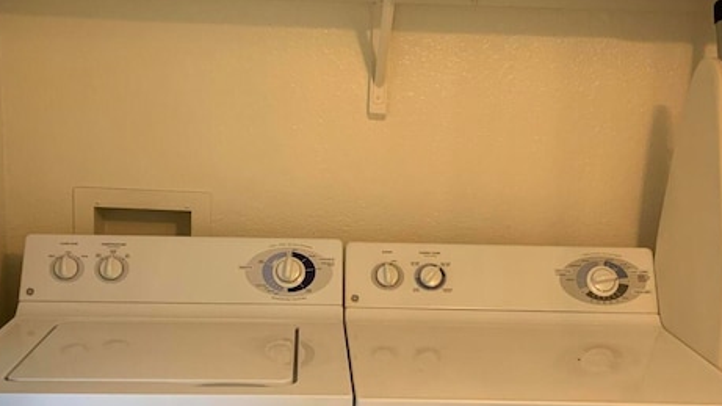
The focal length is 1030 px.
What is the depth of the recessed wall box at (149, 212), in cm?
227.0
